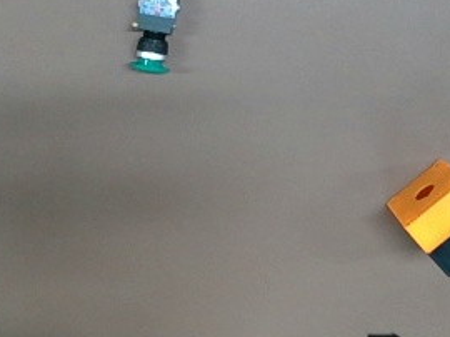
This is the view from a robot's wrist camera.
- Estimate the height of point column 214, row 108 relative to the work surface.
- 0.0 centimeters
